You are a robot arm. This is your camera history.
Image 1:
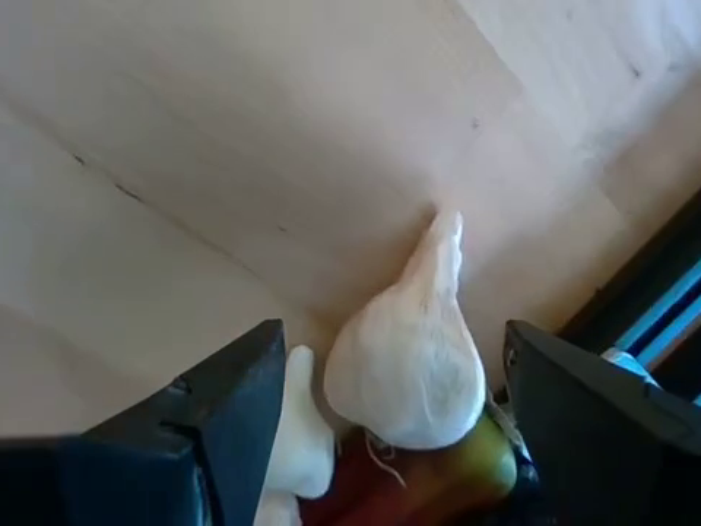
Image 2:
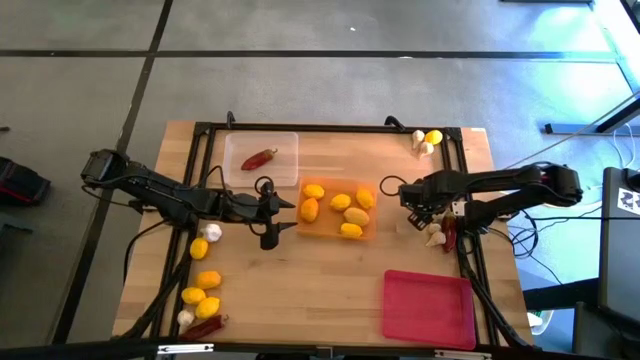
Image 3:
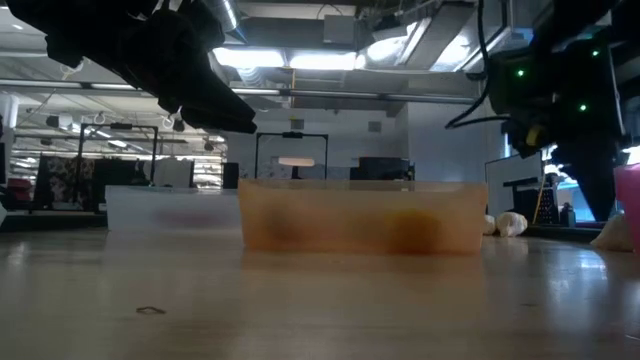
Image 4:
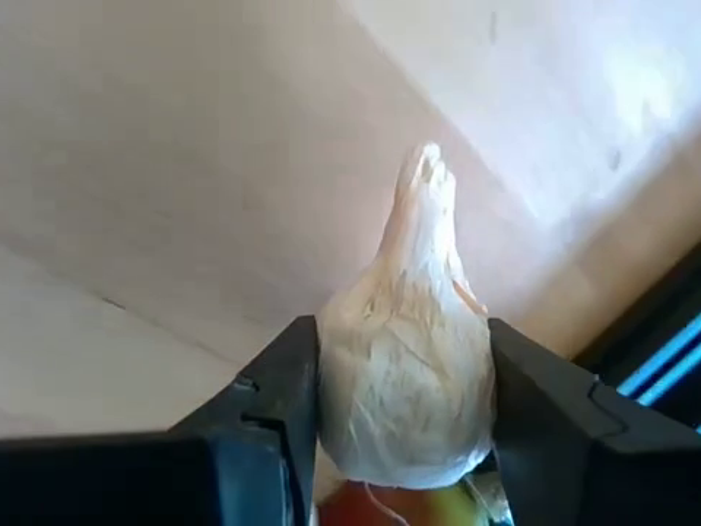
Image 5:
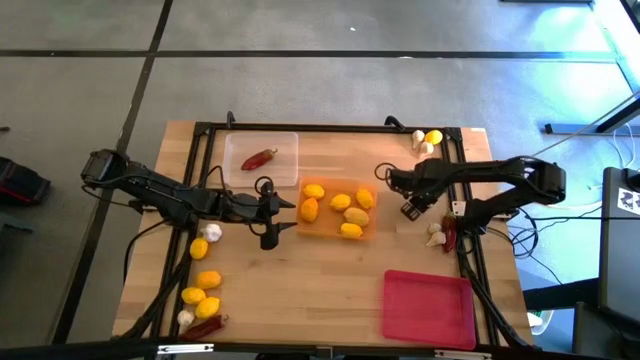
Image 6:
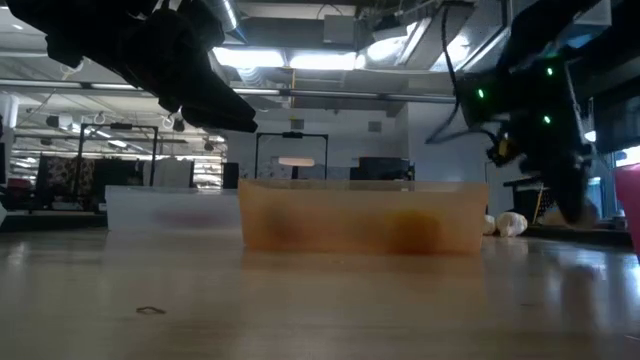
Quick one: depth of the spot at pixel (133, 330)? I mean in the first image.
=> 14.2 centimeters
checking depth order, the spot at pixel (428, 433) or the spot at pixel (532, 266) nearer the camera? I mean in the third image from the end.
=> the spot at pixel (428, 433)
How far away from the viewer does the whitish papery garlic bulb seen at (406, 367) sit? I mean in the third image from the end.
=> 8.4 centimeters
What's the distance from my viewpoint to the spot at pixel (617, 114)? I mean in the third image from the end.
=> 14.3 centimeters
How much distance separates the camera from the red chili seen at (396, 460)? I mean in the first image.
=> 15.1 centimeters
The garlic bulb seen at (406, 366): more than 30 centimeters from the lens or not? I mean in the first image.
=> no
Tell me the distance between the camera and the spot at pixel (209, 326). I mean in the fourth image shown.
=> 14.3 centimeters
